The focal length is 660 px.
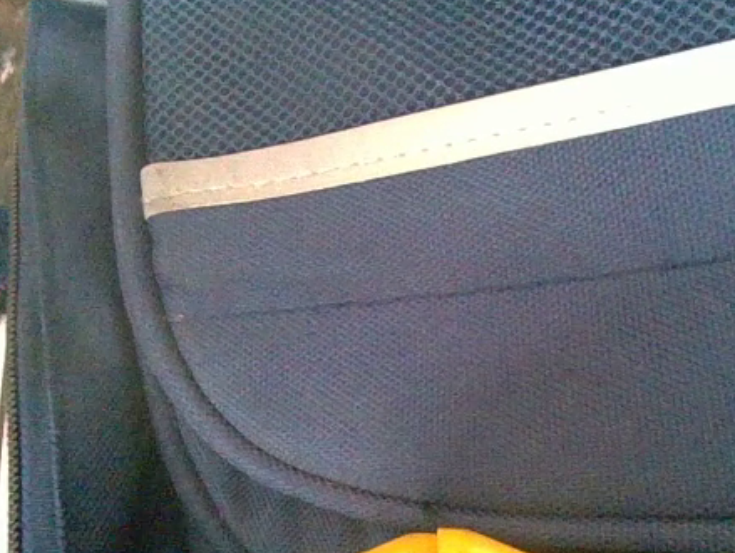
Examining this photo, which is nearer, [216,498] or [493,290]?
[493,290]

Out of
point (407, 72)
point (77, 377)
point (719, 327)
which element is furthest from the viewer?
point (77, 377)

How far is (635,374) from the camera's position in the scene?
0.08 meters

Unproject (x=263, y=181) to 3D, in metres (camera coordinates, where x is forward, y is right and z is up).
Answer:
(0.108, -0.016, 0.015)

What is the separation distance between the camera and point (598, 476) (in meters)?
0.08

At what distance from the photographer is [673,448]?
0.263 ft

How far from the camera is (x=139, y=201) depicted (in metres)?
0.12

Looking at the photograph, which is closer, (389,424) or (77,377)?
(389,424)

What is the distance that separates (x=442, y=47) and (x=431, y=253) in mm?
31

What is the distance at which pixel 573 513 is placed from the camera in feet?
0.28

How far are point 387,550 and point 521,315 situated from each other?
1.41 inches

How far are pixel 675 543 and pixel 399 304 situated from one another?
0.05 meters

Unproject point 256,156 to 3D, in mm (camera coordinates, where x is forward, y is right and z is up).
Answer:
(109, -17, 19)

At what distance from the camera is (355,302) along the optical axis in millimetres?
101

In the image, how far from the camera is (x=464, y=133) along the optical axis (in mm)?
95

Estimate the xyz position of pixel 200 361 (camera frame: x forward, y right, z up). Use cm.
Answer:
(11.1, -2.7, -1.4)

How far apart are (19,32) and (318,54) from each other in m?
0.21

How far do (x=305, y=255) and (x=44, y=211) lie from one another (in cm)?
6.0

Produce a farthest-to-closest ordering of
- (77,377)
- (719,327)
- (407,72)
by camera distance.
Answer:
(77,377) > (407,72) > (719,327)

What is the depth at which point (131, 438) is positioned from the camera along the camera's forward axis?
12.7 cm

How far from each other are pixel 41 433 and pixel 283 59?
76 mm

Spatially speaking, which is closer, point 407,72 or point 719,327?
point 719,327

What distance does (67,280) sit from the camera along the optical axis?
0.427 ft
